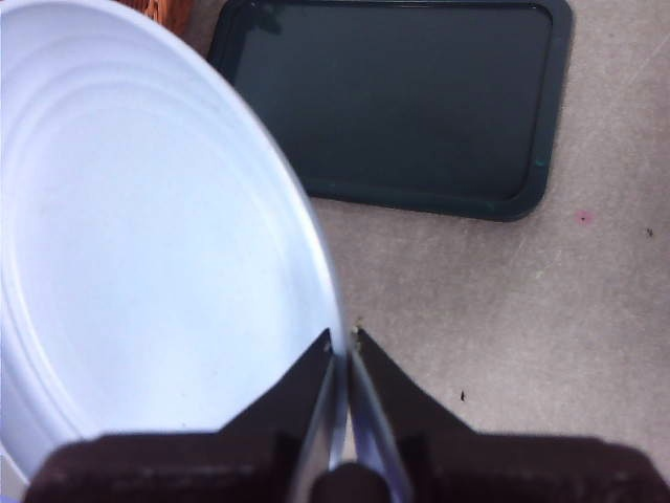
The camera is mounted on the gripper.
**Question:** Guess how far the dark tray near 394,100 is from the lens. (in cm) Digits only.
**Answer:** 34

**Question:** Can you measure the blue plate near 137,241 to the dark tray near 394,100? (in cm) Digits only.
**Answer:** 23

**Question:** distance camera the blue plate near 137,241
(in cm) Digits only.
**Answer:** 18

